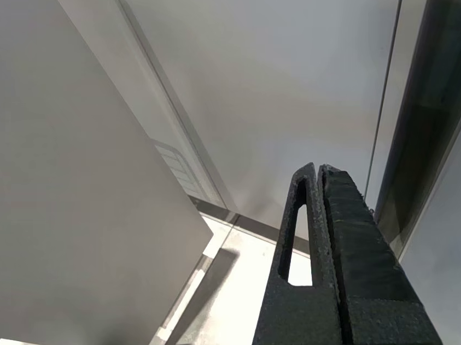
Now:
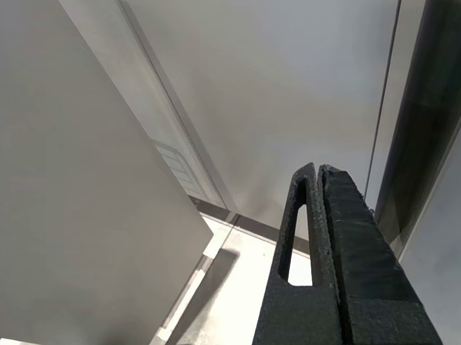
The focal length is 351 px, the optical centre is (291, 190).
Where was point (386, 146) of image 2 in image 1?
[386, 146]
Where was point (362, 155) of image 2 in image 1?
[363, 155]
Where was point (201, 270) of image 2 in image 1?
[201, 270]
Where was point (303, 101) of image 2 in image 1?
[303, 101]
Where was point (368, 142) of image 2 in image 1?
[368, 142]
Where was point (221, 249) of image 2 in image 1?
[220, 249]
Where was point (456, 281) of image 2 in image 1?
[456, 282]
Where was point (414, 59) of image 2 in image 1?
[414, 59]
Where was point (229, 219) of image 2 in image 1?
[229, 218]
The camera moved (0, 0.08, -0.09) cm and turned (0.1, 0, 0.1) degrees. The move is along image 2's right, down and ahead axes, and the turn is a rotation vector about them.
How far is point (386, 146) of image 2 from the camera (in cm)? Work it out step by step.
Match in image 1: (386, 146)
Lens distortion: small
Corrected for the turn = (386, 146) rotated by (-0.1, 0, -0.1) degrees = (386, 146)
Disparity in x = 386 − 386 = 0 px, too small to triangulate
Depth by eye ≈ 41.4 cm
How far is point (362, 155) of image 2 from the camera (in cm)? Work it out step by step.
Match in image 1: (363, 155)
Lens distortion: small
Corrected for the turn = (363, 155) rotated by (-0.1, 0, -0.1) degrees = (363, 155)
Disparity in x = 363 − 362 = 1 px, too small to triangulate
Depth by eye ≈ 43.1 cm
